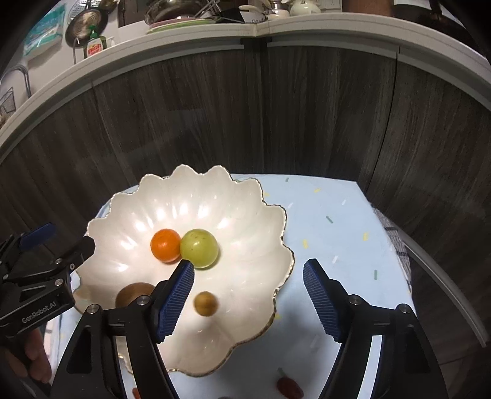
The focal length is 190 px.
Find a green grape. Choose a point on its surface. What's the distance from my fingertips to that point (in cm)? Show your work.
Where the fingertips would meet: at (249, 263), depth ≈ 12.9 cm
Green grape: at (198, 243), depth ≈ 20.9 cm
Forward = object depth - fingertip depth = 20.9 - 12.9 = 8.0 cm
Right of the fingertips ≈ -5.7 cm
Down from the fingertips ≈ 0.0 cm
Distance = √(forward² + right² + down²) = √(8.0² + (-5.7)² + 0.0²) = 9.8 cm
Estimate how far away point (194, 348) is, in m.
0.15
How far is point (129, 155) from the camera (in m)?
0.40
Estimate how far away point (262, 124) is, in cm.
56.7
